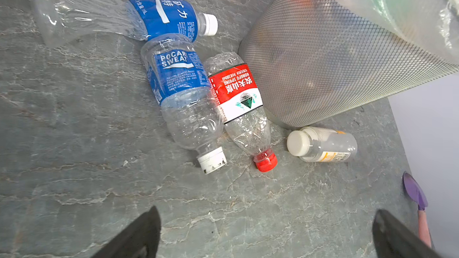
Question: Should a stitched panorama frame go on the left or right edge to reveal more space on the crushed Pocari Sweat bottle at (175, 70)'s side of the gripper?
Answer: Left.

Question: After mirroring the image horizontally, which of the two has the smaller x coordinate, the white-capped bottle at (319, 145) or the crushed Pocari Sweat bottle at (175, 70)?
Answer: The white-capped bottle.

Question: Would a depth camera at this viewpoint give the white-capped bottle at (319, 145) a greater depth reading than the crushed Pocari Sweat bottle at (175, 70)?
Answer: Yes.

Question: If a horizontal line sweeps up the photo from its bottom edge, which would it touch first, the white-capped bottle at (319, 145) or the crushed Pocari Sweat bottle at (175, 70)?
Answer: The white-capped bottle.

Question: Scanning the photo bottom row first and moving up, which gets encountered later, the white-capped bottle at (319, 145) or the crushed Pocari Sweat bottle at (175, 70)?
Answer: The crushed Pocari Sweat bottle.

